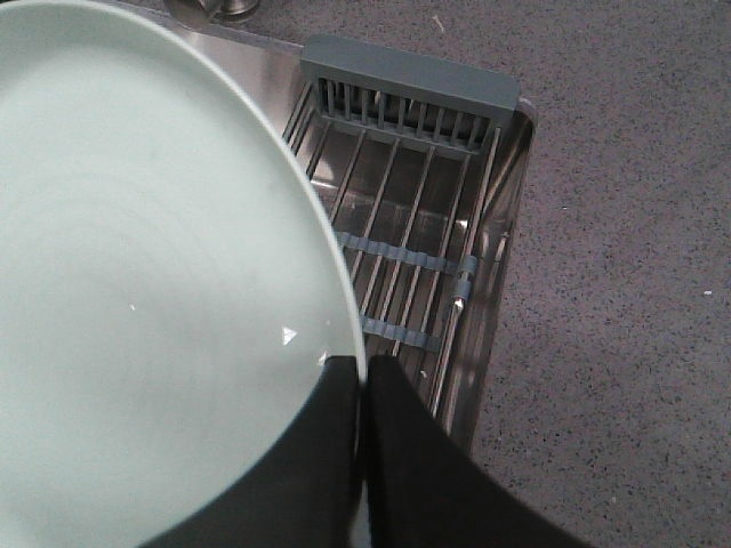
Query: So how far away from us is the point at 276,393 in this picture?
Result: 15.0 cm
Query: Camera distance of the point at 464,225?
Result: 49.1 cm
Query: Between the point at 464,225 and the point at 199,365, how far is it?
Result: 36.3 cm
